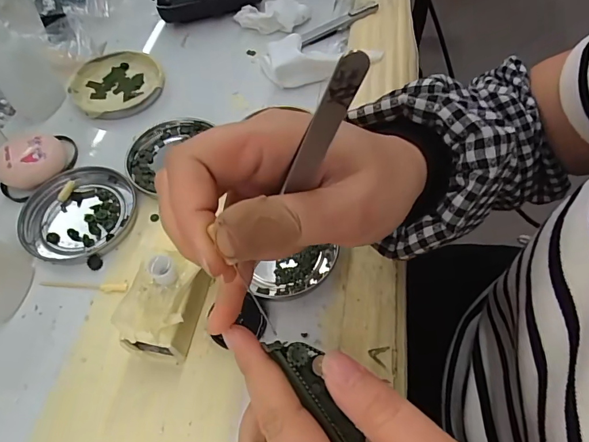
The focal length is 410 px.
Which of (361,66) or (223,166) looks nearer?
(361,66)

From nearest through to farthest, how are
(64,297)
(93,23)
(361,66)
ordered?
(361,66)
(64,297)
(93,23)

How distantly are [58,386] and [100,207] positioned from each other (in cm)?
12.4

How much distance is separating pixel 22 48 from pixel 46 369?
0.253 meters

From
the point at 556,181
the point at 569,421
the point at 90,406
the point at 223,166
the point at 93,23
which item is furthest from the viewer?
the point at 93,23

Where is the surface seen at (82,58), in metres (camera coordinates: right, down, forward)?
(-0.194, -0.149, 0.381)

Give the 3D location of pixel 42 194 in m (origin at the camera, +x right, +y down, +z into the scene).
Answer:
(-0.188, -0.020, 0.311)

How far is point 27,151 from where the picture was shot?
12.14 inches

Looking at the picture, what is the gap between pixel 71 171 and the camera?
0.317 m

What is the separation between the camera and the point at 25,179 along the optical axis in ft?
1.009

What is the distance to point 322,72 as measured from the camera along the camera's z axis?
369 mm

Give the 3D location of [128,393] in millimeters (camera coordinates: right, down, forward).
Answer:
(-96, 100, 240)

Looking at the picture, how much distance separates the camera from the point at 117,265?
0.282 m

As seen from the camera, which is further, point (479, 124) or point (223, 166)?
point (479, 124)

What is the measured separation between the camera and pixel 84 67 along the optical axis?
0.381 m

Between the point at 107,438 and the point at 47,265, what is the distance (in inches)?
4.92

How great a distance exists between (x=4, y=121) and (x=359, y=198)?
1.138 ft

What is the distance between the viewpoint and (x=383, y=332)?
0.836ft

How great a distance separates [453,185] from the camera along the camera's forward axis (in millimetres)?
219

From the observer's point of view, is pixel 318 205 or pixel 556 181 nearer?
pixel 318 205

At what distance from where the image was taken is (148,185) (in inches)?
12.26

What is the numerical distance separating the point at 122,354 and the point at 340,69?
0.707 feet

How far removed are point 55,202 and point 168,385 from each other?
0.167 meters
